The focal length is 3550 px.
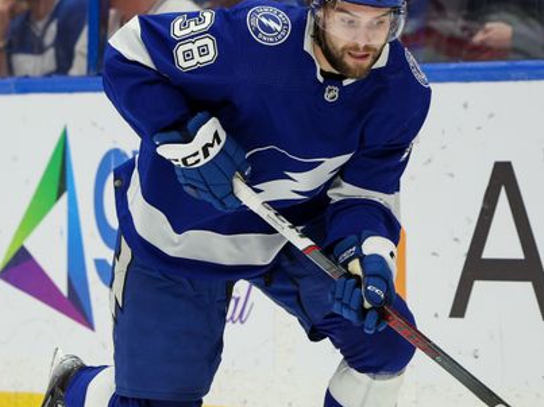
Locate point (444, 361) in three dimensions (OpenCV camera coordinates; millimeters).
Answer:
(297, 273, 6106)

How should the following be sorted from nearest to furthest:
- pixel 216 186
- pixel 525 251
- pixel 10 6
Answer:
pixel 216 186 → pixel 525 251 → pixel 10 6

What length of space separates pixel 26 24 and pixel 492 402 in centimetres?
392

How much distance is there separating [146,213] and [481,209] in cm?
163

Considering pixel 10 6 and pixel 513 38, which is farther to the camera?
pixel 10 6

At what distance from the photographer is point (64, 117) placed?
929cm

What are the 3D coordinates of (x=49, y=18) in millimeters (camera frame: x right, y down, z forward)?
(-609, -507, 9738)

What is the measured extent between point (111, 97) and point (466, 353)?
1.88 metres

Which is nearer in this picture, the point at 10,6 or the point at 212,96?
the point at 212,96

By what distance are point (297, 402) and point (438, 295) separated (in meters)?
0.59

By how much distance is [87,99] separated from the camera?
919 centimetres

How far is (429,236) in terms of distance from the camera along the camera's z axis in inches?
322

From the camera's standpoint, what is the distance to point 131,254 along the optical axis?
663 centimetres

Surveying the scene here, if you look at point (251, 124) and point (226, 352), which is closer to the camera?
point (251, 124)

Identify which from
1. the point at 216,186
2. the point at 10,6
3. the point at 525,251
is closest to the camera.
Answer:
the point at 216,186

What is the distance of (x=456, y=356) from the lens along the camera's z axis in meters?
8.03

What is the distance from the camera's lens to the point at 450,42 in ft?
27.8

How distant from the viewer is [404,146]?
6.40 meters

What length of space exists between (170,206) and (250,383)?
7.39ft

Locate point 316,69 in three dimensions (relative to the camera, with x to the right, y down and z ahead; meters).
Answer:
(0.08, -0.23, 6.14)

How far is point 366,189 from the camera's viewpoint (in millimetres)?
6417

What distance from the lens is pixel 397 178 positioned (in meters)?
6.52

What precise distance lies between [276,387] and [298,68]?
2.56 m
